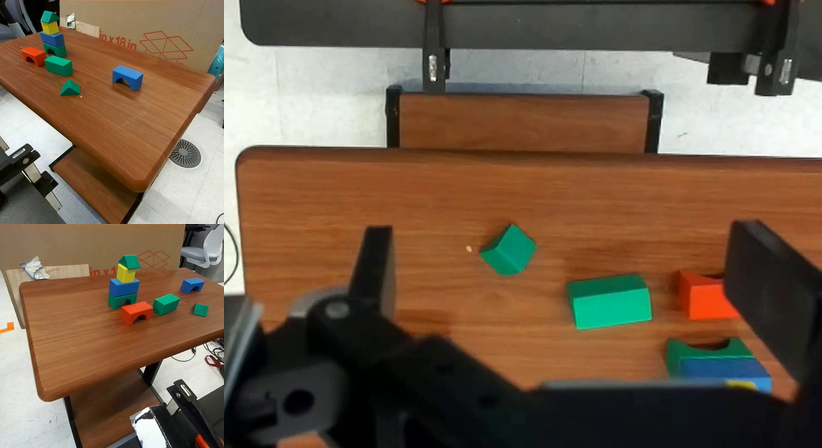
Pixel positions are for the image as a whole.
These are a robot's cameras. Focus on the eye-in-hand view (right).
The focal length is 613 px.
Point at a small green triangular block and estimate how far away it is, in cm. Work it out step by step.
Location: (509, 249)
Edges: (493, 268), (527, 235)
Span in pixels = √((527 - 493)² + (268 - 235)²) = 47 px
Physical span ≈ 3.8 cm
Depth = focal length × physical span / span in pixels = 613 × 3.8 / 47 = 49.6 cm
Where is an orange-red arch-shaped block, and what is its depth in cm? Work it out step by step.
Location: (706, 299)
Edges: (708, 276), (708, 320)
Span in pixels = 320 - 276 = 44 px
Physical span ≈ 3.6 cm
Depth = focal length × physical span / span in pixels = 613 × 3.6 / 44 = 50.2 cm
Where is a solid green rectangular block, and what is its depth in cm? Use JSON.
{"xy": [609, 303], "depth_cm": 49.6}
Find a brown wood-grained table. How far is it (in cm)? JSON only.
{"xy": [425, 187], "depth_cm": 49.2}
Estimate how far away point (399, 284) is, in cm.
51.3
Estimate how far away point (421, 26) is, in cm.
51.3
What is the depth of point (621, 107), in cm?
110.6
